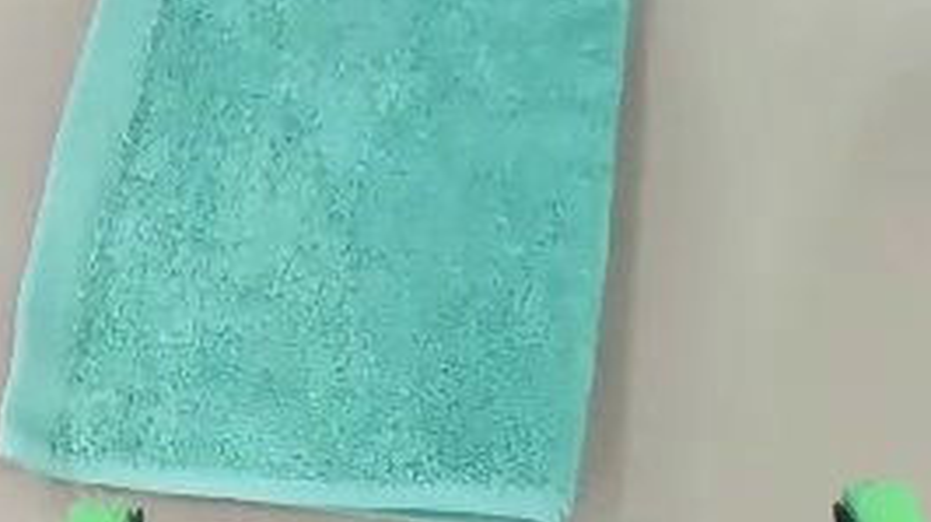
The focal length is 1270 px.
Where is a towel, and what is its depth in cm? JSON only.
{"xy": [320, 257], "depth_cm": 38.5}
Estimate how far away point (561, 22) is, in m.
0.423
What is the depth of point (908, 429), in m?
0.359
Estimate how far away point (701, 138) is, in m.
0.405
